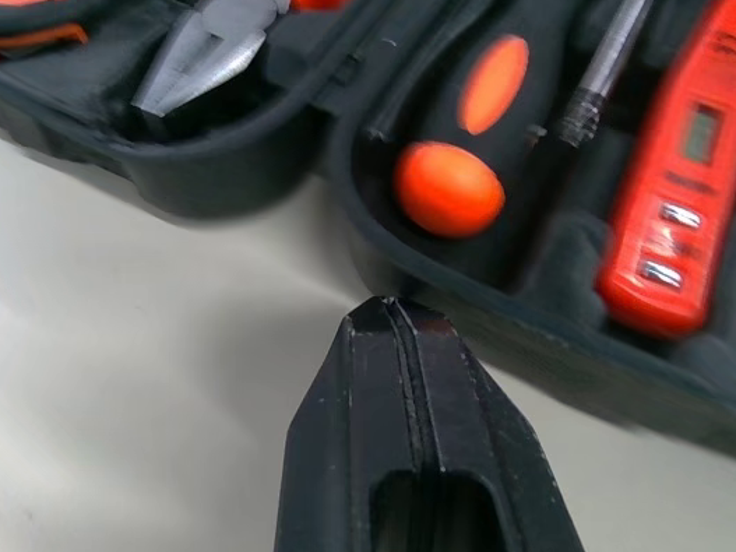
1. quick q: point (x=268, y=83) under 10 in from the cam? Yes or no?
yes
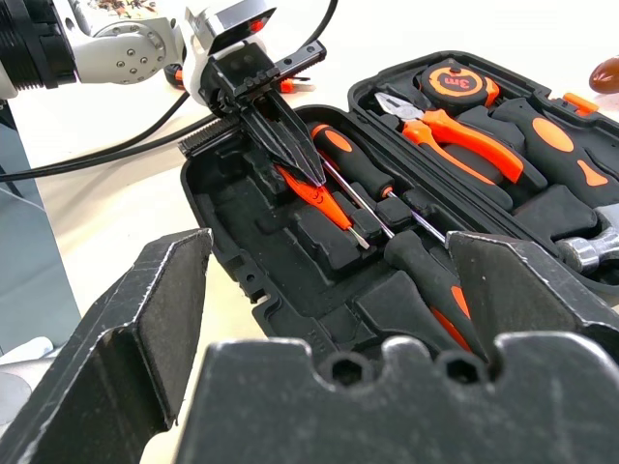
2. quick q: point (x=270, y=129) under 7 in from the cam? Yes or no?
no
